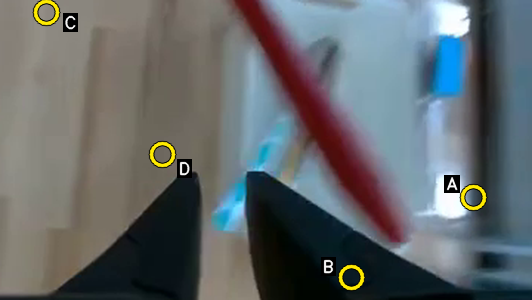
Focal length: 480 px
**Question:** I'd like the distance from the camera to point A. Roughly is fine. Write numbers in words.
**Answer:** Twenty-one inches

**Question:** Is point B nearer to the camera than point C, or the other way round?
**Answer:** Point B

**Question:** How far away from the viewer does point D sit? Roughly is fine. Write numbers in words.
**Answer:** Fifteen inches

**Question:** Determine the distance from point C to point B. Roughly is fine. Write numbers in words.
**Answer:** Thirteen inches

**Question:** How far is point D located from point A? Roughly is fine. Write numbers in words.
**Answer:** Thirteen inches

